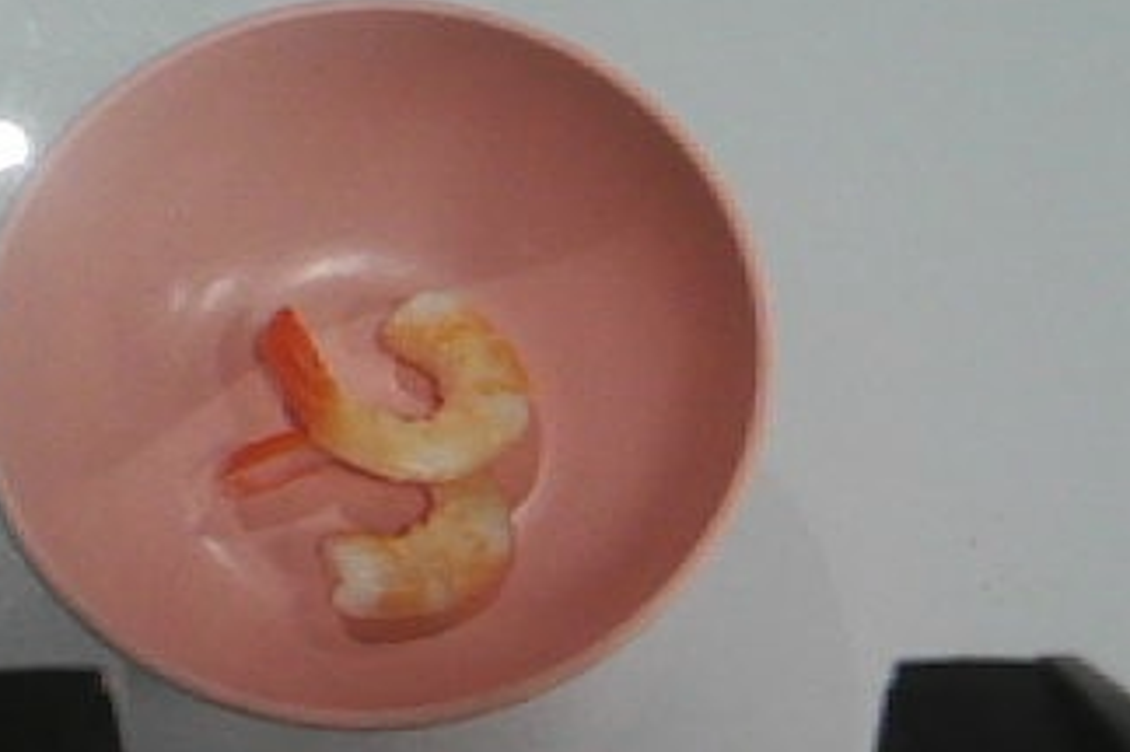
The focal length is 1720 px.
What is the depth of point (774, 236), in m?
0.367
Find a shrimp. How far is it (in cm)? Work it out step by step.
Location: (446, 561)
Edges: (332, 603), (508, 517)
Size in pixels = sqrt((508 - 332)^2 + (603 - 517)^2) = 196 px
Physical size ≈ 3.7 cm
Depth = focal length * physical size / size in pixels = 1720 * 3.7 / 196 = 32.5 cm
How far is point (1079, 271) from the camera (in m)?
0.364
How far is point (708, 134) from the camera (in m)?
0.378
